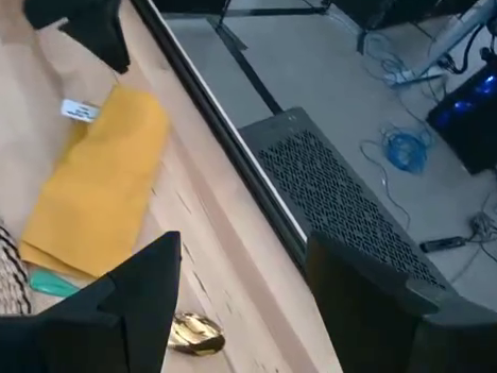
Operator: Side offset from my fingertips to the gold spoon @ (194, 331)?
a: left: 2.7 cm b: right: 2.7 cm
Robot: a
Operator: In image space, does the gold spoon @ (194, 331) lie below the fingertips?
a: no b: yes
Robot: b
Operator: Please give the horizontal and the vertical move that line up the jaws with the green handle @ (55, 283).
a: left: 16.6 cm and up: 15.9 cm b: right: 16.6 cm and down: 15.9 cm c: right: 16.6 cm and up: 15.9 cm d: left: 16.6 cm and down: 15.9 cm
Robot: d
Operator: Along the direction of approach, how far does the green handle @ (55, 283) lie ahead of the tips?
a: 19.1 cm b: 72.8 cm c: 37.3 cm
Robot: a
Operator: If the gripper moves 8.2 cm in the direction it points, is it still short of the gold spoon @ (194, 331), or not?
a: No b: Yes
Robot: b
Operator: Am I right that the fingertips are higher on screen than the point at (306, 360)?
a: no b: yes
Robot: b
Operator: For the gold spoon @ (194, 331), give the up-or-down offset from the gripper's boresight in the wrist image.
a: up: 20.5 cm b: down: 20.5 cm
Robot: b
